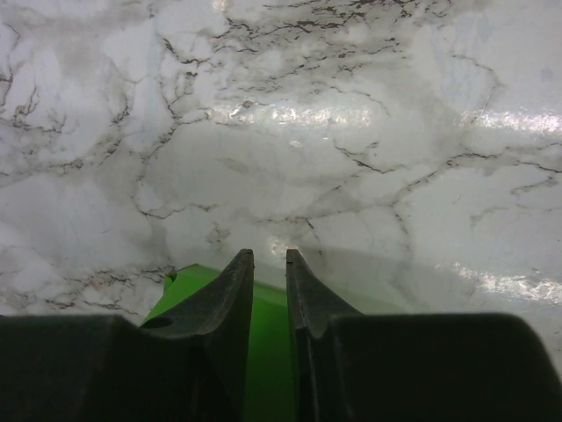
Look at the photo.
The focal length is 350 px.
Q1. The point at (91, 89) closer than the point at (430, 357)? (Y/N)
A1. N

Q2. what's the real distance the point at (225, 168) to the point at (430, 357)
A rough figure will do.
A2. about 16 cm

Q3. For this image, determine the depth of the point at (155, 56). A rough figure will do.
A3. about 19 cm

